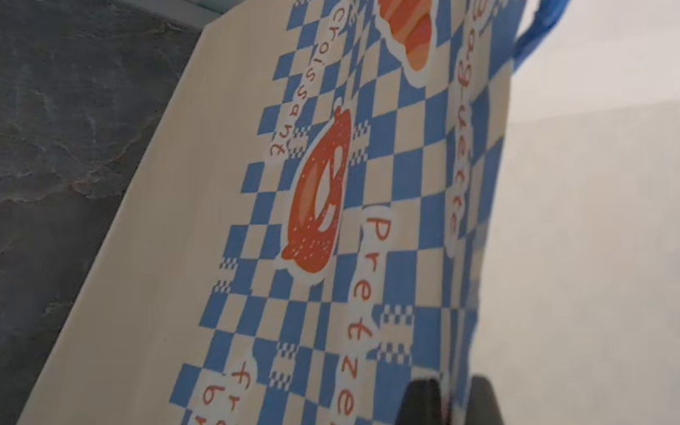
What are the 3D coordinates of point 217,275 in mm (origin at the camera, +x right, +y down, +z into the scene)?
(-42, 19, 223)

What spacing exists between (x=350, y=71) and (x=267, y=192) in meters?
0.05

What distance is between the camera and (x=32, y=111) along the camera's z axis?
37.2 centimetres

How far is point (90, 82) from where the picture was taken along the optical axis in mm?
394

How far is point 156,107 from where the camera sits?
0.41m

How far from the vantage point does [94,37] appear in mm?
400

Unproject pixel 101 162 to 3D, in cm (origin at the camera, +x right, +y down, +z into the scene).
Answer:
(-14.6, -3.4, 38.6)

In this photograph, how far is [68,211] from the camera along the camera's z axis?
1.216 feet

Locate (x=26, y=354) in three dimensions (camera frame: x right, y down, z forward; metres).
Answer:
(-0.158, 0.063, 0.346)

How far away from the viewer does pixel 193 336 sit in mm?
221

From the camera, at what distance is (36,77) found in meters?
0.38

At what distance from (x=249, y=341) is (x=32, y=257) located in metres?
0.22

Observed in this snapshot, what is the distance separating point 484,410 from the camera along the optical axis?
8.8cm

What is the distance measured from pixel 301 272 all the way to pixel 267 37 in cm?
12.3

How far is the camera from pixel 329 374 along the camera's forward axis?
155mm
